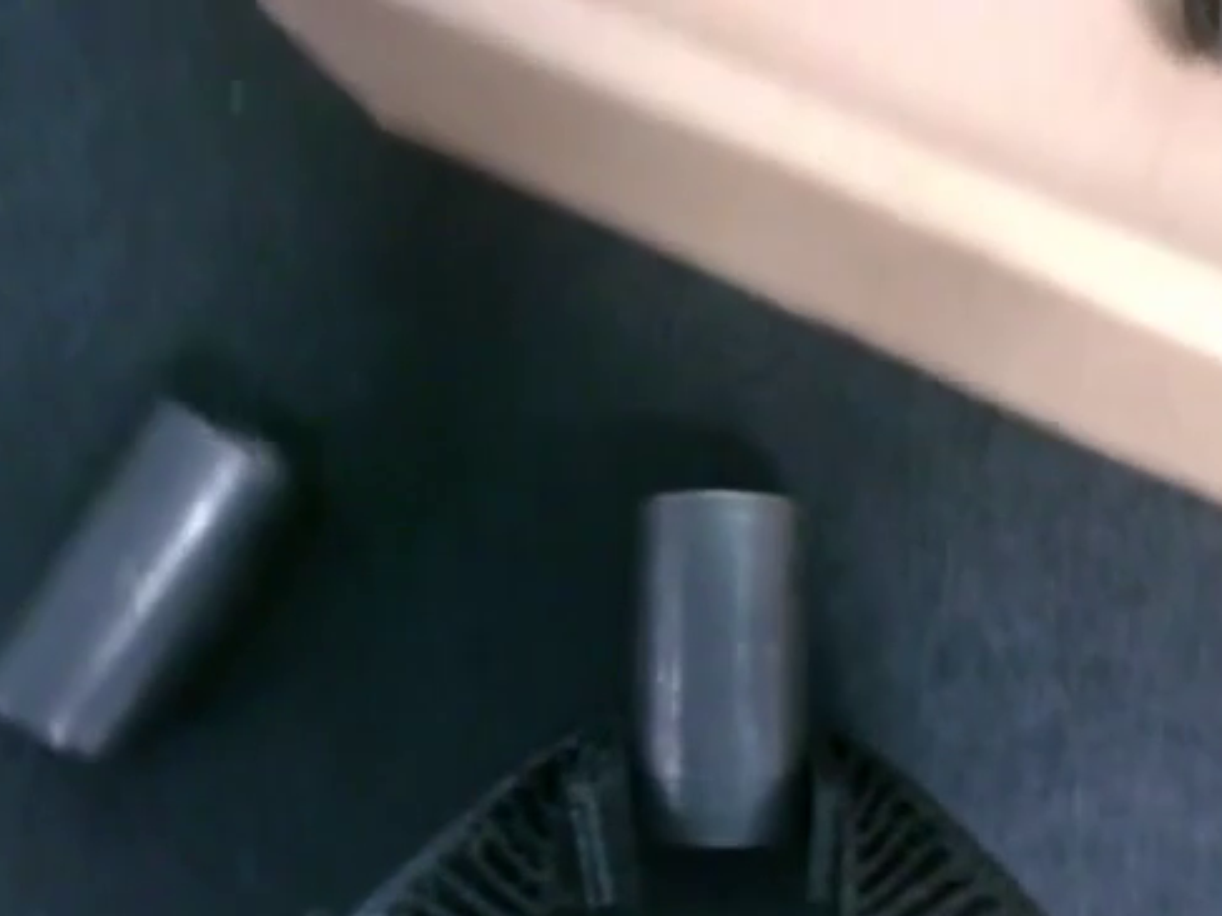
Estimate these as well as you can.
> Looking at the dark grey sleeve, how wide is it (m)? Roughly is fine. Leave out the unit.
0.02
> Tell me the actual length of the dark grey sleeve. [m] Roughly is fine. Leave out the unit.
0.04
